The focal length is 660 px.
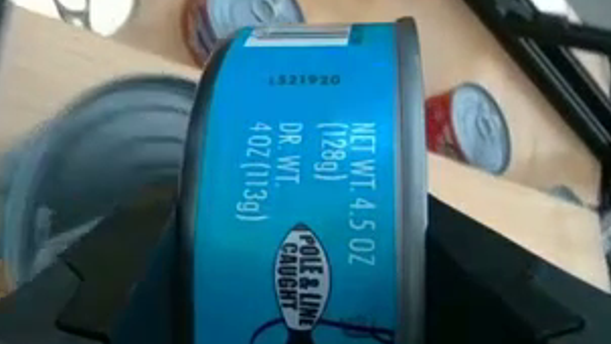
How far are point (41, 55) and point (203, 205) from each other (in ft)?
0.50

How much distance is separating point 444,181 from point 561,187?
42.6cm

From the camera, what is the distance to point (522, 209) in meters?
0.41

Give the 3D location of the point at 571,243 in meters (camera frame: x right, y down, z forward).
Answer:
(0.166, 0.044, 0.446)

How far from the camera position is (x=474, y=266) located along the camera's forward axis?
0.08m

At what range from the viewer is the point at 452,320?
0.08 meters

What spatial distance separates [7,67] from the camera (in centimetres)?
20.4

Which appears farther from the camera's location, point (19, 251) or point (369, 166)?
point (19, 251)

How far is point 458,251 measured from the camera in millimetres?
82

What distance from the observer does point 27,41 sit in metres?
0.21

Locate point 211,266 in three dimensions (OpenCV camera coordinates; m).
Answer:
(-0.013, 0.012, 0.087)

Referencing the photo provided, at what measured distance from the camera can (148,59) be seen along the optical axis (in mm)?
244

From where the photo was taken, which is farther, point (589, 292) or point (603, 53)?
point (603, 53)

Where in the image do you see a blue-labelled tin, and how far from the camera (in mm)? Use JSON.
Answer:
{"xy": [304, 195], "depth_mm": 87}

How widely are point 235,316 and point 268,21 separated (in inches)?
15.67

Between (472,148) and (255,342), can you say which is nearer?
(255,342)

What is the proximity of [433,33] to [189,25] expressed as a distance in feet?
1.01

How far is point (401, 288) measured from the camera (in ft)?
0.28
